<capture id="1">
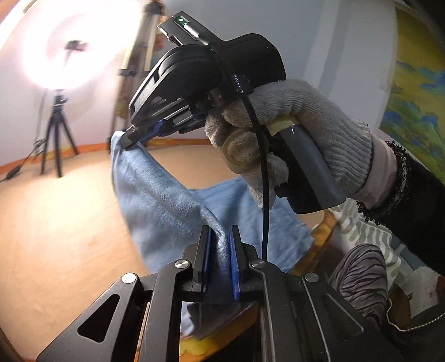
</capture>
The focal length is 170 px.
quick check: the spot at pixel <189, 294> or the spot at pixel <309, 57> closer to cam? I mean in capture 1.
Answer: The spot at pixel <189, 294>
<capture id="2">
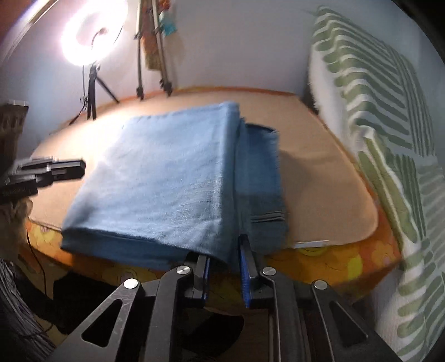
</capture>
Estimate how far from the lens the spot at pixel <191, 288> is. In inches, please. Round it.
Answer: ~3 in
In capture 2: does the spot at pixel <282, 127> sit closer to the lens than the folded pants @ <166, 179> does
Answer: Nope
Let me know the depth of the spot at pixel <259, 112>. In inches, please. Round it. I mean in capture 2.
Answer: ~15 in
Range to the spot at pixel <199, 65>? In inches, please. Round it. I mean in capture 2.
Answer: ~20 in
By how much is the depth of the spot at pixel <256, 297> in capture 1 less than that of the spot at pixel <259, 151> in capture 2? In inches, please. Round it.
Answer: 6 in
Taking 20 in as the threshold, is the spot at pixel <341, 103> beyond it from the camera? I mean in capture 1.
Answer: Yep
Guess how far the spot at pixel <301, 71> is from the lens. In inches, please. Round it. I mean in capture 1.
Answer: ~34 in
